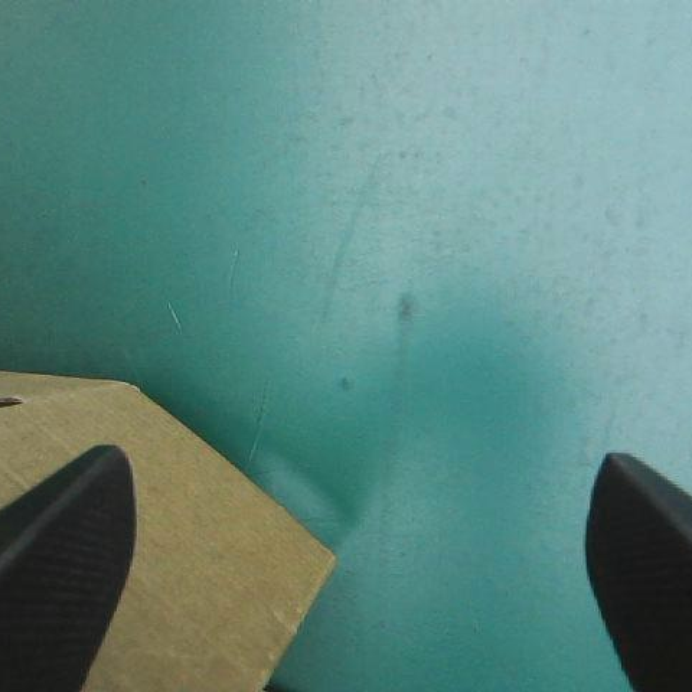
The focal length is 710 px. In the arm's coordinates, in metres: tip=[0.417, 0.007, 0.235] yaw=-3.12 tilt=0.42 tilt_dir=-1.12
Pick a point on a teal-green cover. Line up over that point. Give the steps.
Teal-green cover: at (502, 216)
Going straight down, the gripper lands at: (430, 404)
Offset right in the image ≈ 0.027 m
Offset up in the image ≈ 0.072 m
Image right, in the arm's axes = (cos(yaw), sin(yaw)) = (cos(-3.12), sin(-3.12)) = (-1.000, -0.022)
Image up, in the arm's axes = (-sin(yaw), cos(yaw)) = (0.022, -1.000)
Move = offset right · image right + offset up · image up = 0.027 · (-1.000, -0.022) + 0.072 · (0.022, -1.000) = (-0.025, -0.073) m
New position = tip + move = (0.417, 0.007) + (-0.025, -0.073) = (0.392, -0.066) m
Length of the move = √((-0.025)² + (-0.073)²) = 0.077 m
Lined up before the move (within 0.02 m)? 0.077 ≥ 0.02, so no
